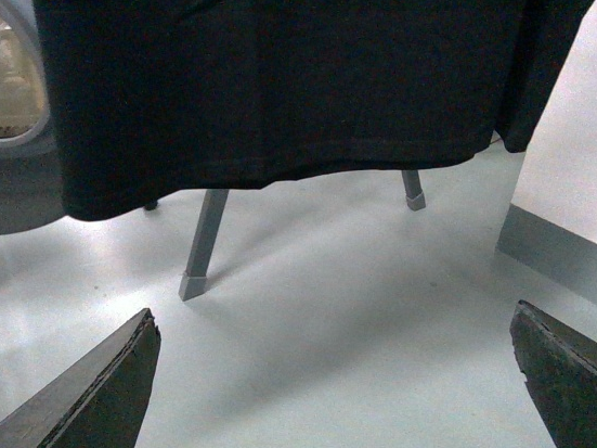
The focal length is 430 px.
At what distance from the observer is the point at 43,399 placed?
0.225 ft

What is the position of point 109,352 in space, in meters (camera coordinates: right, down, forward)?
(-0.036, 0.025, 0.083)

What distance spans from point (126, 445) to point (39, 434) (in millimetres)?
26

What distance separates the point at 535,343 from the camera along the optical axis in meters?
0.09

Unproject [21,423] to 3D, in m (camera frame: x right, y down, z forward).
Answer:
(-0.043, 0.031, 0.066)

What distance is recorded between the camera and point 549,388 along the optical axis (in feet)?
0.29

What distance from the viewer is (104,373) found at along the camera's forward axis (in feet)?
0.25

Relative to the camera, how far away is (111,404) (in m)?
0.08

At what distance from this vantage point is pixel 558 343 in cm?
8.5

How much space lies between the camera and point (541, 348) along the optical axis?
3.54 inches

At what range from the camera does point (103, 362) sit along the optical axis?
0.260ft

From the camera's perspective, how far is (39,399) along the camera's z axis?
0.07 m

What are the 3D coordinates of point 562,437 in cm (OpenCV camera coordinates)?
(5.2, 4.2, 8.6)
